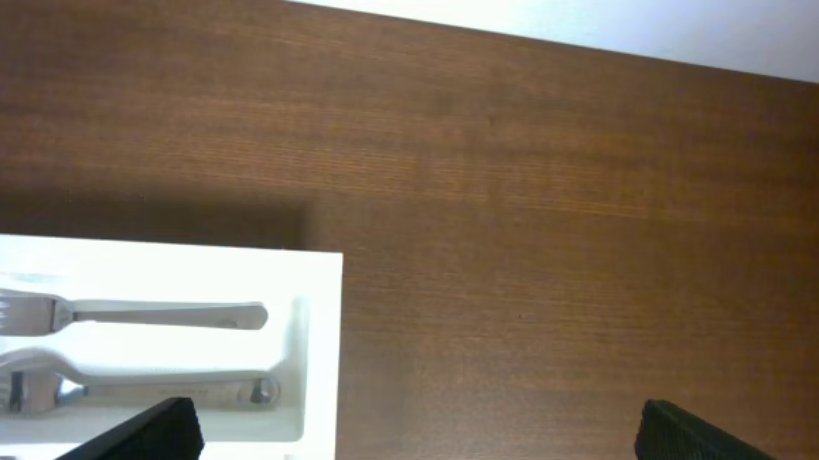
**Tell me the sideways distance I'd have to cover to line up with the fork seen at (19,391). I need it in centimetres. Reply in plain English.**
I'd say 25.3 cm left.

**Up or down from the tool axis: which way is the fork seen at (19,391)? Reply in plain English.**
Move down.

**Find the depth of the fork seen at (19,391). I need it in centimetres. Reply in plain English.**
Estimated at 29.0 cm.

